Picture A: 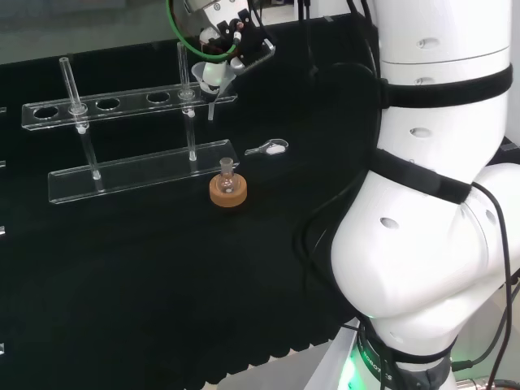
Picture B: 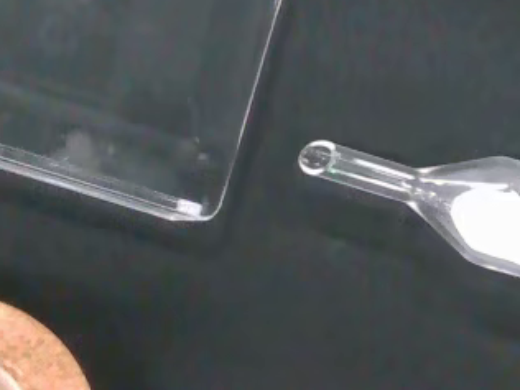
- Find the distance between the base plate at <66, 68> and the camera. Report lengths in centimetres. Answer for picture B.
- 30.7 centimetres
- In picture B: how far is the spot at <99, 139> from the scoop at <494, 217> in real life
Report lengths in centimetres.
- 12.5 centimetres
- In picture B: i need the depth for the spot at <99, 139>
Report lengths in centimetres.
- 30.3 centimetres
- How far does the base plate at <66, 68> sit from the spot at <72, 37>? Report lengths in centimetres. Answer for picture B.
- 1.0 centimetres
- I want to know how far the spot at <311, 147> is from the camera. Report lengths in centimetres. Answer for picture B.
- 31.6 centimetres
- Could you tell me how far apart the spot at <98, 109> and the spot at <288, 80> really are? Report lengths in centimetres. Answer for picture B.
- 6.1 centimetres
